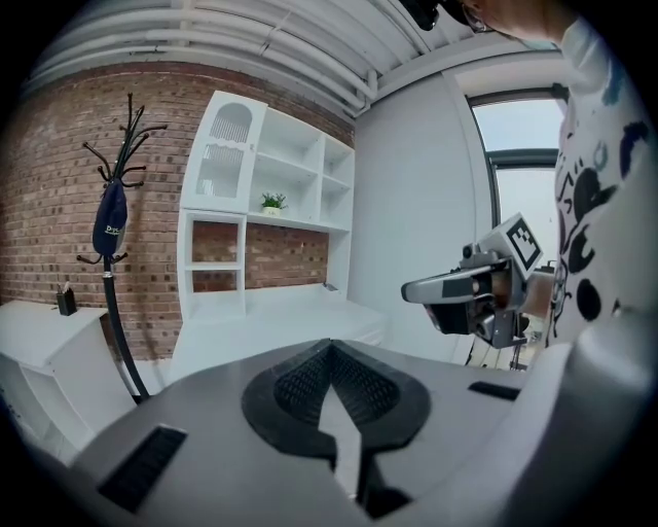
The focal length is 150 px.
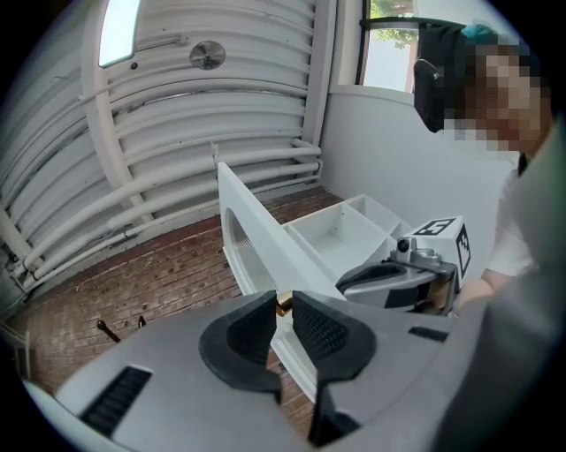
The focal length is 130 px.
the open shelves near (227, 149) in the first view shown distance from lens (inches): 22.0
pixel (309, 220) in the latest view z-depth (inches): 26.6
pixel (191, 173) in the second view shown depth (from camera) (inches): 29.7
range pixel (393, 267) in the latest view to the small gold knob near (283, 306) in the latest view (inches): 5.9
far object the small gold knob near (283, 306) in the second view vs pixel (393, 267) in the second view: pixel (393, 267) in the second view
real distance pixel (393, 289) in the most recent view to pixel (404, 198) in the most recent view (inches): 48.5
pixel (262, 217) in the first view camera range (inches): 29.7
